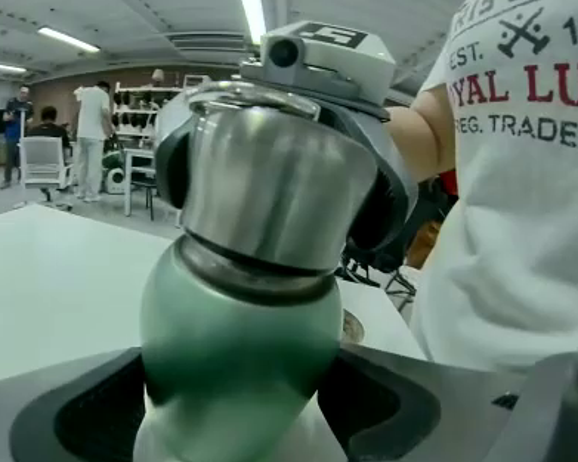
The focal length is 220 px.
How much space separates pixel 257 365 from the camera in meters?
0.07

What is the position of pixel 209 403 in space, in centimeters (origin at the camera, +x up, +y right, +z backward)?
(-7.0, -2.8, -7.1)

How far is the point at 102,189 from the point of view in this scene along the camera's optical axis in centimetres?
270.7

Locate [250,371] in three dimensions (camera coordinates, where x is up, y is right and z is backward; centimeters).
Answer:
(-4.9, -1.1, -6.8)

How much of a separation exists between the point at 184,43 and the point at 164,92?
898 mm

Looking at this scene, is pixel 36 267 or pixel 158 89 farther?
pixel 158 89

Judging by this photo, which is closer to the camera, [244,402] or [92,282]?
[244,402]

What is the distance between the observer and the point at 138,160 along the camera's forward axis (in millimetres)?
2113

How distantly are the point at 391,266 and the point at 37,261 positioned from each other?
5.632 ft

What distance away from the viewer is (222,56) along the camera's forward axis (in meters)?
3.20

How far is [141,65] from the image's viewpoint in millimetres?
3132

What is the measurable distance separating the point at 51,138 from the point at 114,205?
3.941ft

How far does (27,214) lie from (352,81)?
449 millimetres

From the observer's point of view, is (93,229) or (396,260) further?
(396,260)

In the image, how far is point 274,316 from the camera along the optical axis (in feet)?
0.22

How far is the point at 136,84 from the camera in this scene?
320.4 cm

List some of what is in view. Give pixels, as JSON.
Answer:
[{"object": "steel lid", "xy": [266, 183]}]

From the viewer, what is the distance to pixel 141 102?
3114mm
